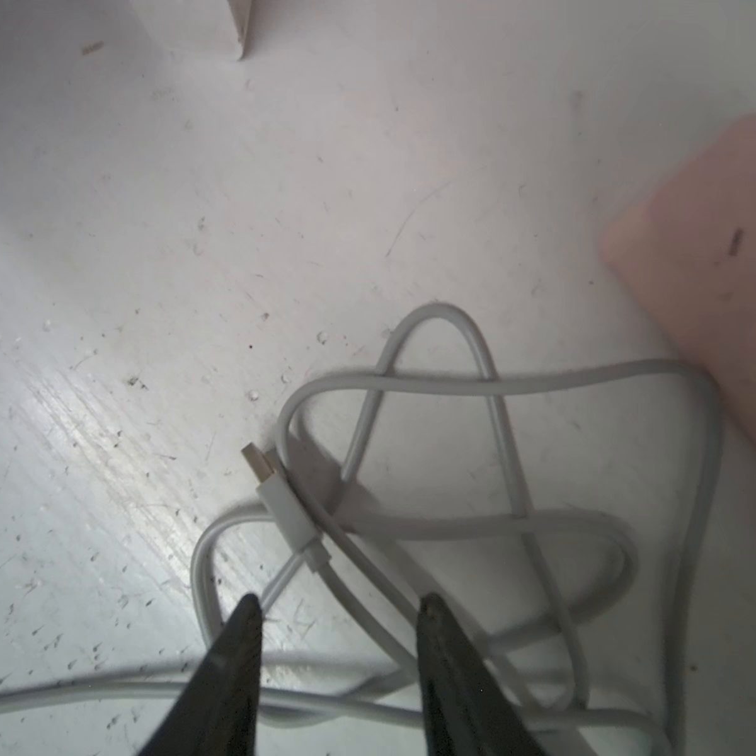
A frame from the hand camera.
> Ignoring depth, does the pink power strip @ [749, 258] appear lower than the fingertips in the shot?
no
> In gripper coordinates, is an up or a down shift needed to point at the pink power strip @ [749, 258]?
up
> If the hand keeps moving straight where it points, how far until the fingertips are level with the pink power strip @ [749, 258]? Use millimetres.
51 millimetres
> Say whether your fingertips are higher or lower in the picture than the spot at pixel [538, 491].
lower
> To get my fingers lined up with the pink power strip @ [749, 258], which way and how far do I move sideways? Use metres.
0.11 metres right
